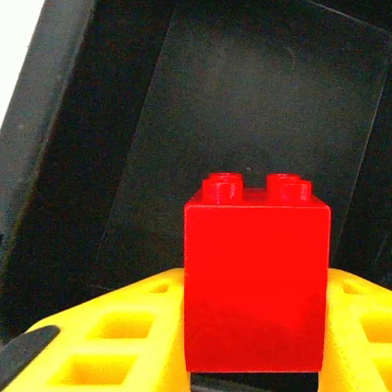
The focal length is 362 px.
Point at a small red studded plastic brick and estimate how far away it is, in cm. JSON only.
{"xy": [257, 277], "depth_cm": 7.3}
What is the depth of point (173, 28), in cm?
14.9
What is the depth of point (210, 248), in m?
0.072
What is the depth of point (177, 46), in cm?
14.9
